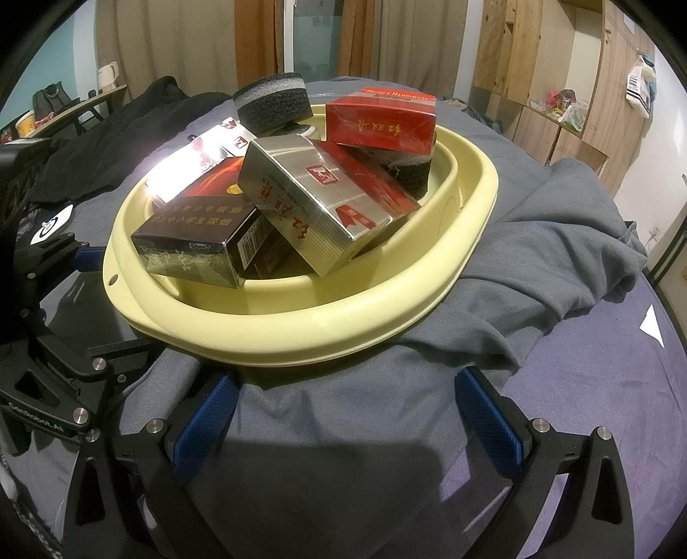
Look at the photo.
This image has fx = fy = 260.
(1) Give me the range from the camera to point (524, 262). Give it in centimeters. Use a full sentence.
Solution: In this image, the depth of point (524, 262) is roughly 11.8 cm.
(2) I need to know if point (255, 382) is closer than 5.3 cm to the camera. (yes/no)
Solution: no
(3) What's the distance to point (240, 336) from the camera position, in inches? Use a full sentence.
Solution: The z-distance from the camera to point (240, 336) is 3.2 in.
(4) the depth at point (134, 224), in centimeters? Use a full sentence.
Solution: From the viewpoint of this photo, point (134, 224) is 14.3 cm away.
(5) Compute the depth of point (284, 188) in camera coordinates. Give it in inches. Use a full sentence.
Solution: Point (284, 188) appears at a camera distance of 3.5 in.
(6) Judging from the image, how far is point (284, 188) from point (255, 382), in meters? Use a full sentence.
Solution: The Euclidean distance from point (284, 188) to point (255, 382) measures 0.082 m.
